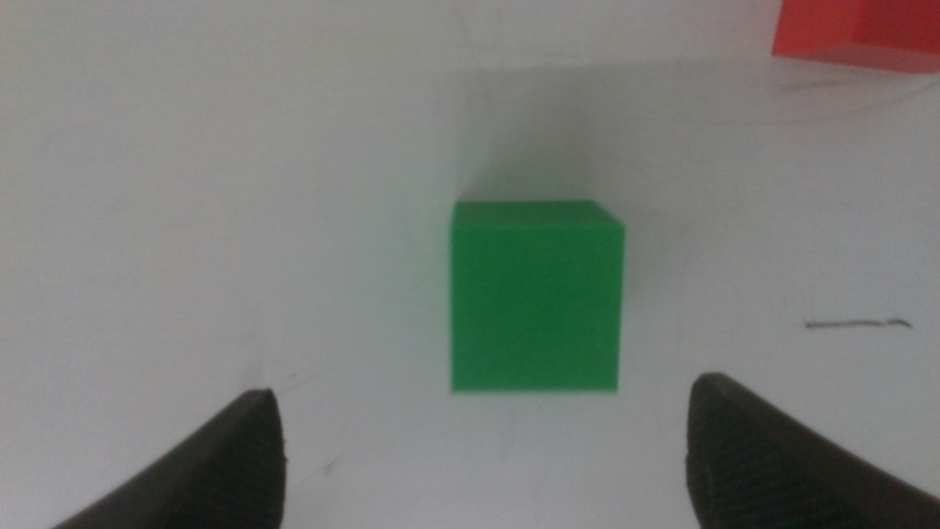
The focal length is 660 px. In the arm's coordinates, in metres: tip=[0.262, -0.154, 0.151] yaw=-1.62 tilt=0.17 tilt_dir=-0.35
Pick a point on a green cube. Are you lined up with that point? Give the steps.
Green cube: at (535, 297)
Going straight down, the gripper lands at: (472, 325)
Gap right in the image ≈ 0.019 m
Gap up in the image ≈ 0.008 m
Image right, in the arm's axes = (cos(yaw), sin(yaw)) = (cos(-1.62), sin(-1.62)) = (-0.049, -0.999)
Image up, in the arm's axes = (-sin(yaw), cos(yaw)) = (0.999, -0.049)
Move = gap right × image right + gap up × image up = 0.019 × (-0.049, -0.999) + 0.008 × (0.999, -0.049) = (0.007, -0.019) m
New position = tip + move = (0.262, -0.154) + (0.007, -0.019) = (0.269, -0.173) m
Length of the move = √(0.007² + (-0.019)²) = 0.02025 m
Lined up (within 0.02 m)? 0.02025 ≥ 0.02, so no
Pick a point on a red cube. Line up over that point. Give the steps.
Red cube: at (867, 28)
Going straight down, the gripper lands at: (472, 325)
Gap right in the image ≈ 0.107 m
Gap up in the image ≈ 0.077 m
Image right, in the arm's axes = (cos(yaw), sin(yaw)) = (cos(-1.62), sin(-1.62)) = (-0.049, -0.999)
Image up, in the arm's axes = (-sin(yaw), cos(yaw)) = (0.999, -0.049)
Move = gap right × image right + gap up × image up = 0.107 × (-0.049, -0.999) + 0.077 × (0.999, -0.049) = (0.072, -0.111) m
New position = tip + move = (0.262, -0.154) + (0.072, -0.111) = (0.334, -0.265) m
Length of the move = √(0.072² + (-0.111)²) = 0.132 m
Lined up to begin with (within 0.02 m)? 0.132 ≥ 0.02, so no
